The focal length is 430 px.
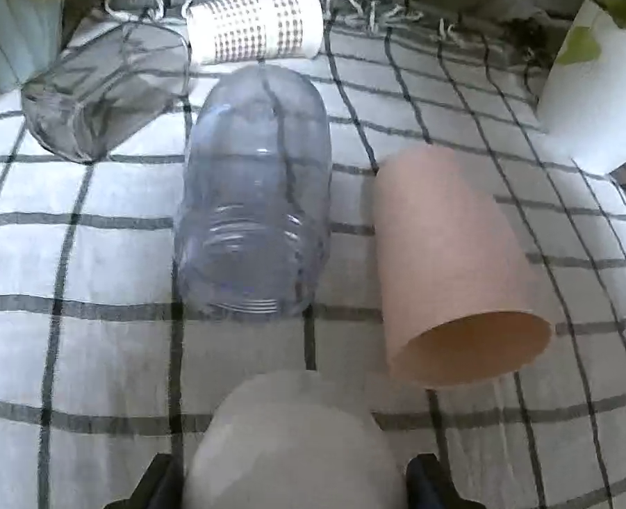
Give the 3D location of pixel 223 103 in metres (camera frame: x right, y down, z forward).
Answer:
(-0.039, -0.071, 0.186)

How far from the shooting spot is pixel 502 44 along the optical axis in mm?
439

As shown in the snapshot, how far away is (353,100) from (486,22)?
25.8 cm

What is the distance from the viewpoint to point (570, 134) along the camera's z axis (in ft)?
1.192

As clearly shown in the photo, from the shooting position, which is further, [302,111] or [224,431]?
[302,111]

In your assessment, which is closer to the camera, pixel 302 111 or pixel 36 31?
pixel 302 111

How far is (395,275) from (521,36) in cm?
43.8

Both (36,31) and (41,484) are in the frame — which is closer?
(41,484)

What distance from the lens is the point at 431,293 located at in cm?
15.2

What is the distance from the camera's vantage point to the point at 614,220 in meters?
0.331

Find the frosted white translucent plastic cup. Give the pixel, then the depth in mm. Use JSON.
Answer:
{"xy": [292, 500], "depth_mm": 84}

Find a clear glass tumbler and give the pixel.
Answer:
(105, 97)

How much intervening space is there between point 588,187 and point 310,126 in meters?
0.307

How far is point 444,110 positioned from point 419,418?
26.8 centimetres

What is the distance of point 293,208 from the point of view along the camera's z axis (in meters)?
0.160

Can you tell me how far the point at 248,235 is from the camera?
15.2 centimetres

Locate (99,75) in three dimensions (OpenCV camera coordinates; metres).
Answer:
(-0.119, -0.111, 0.212)

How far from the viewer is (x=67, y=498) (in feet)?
0.423

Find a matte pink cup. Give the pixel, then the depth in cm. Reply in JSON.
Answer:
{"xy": [452, 270], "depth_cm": 15.4}

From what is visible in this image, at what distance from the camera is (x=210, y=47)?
29.3 cm
